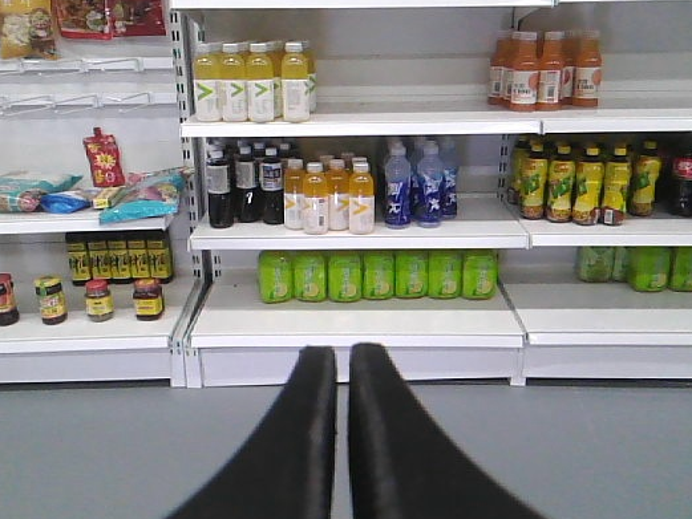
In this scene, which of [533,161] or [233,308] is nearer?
[533,161]

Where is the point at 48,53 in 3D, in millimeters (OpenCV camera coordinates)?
(-819, -568, 1791)

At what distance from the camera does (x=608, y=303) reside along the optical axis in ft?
6.216

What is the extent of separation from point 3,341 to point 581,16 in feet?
5.764

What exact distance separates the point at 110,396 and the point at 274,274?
21.35 inches

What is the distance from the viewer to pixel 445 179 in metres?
1.755

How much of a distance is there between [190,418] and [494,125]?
3.480 feet

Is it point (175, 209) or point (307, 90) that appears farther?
point (175, 209)

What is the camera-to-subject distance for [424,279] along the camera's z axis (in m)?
1.901

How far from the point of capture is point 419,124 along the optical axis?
1.614m

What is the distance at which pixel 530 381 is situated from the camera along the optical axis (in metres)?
1.825

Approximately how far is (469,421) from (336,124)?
813 millimetres

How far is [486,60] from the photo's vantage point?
6.017 feet

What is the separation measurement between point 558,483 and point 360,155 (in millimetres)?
959

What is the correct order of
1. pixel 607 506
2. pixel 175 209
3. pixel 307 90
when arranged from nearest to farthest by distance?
pixel 607 506 → pixel 307 90 → pixel 175 209

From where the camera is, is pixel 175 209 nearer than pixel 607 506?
No

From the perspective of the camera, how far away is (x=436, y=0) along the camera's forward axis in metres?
1.471

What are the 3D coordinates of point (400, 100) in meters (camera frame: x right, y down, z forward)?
(0.156, -0.457, 1.868)

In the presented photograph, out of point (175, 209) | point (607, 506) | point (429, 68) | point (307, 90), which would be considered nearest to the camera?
point (607, 506)

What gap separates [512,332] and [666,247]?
53.0cm

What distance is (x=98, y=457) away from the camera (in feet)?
5.137

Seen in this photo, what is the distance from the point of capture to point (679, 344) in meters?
1.744

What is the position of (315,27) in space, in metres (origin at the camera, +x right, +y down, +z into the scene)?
(-0.084, -0.640, 1.787)
